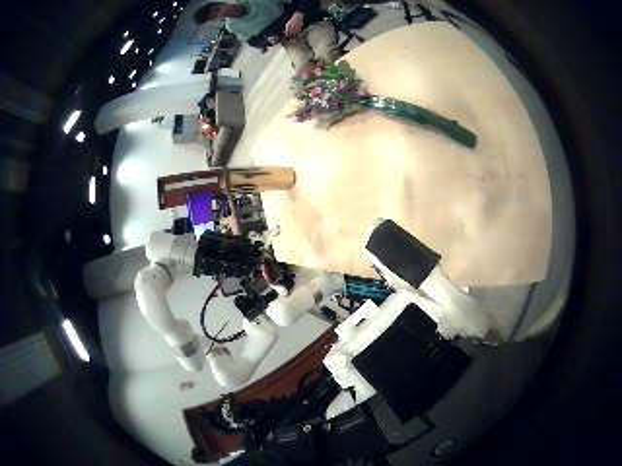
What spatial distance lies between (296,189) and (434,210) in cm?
53.1

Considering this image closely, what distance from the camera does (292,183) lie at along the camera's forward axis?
0.616m

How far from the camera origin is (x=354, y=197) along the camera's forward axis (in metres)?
0.453

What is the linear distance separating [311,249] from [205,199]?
5.945ft

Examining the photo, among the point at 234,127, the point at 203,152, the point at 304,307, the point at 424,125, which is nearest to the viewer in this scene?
the point at 424,125

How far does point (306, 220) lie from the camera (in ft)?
2.146

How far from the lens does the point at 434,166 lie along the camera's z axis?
0.858ft

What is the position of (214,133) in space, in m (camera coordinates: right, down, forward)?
(-1.920, -2.021, 2.403)

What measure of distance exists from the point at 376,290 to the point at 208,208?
211.4cm

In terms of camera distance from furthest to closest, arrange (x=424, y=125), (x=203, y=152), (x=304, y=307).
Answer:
1. (x=203, y=152)
2. (x=304, y=307)
3. (x=424, y=125)

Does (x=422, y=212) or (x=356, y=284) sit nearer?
(x=422, y=212)

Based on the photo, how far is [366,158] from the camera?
39.0 cm

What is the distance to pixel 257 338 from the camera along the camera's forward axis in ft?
1.287

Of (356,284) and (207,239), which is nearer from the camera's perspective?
(207,239)

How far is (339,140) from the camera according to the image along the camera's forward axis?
0.437 m

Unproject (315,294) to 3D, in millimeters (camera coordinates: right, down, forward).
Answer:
(36, 246, 528)

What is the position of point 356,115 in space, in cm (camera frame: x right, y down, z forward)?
(15.4, -35.0, 36.5)

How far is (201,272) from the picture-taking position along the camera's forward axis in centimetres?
23.9

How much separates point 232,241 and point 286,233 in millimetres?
505

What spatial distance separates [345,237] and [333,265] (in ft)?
0.463

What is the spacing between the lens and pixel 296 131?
22.17 inches

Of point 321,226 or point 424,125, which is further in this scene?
point 321,226

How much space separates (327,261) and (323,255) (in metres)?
0.030
